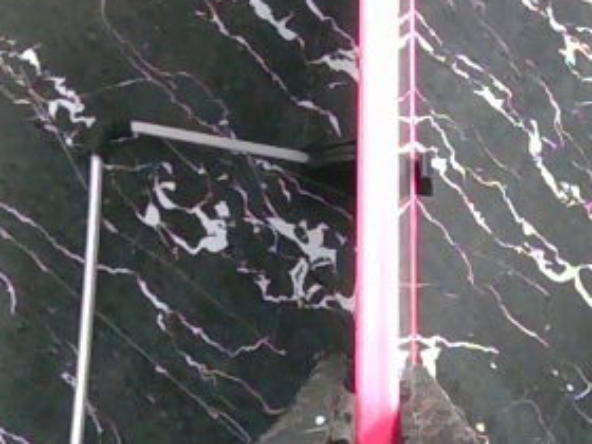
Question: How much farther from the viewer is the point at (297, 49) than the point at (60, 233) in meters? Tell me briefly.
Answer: I'd say 0.089 m.

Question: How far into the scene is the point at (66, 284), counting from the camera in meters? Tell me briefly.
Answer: 0.374 m, roughly.

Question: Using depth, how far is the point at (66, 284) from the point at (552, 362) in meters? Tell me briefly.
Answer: My estimate is 0.273 m.

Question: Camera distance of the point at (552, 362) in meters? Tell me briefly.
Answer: Looks like 0.501 m.

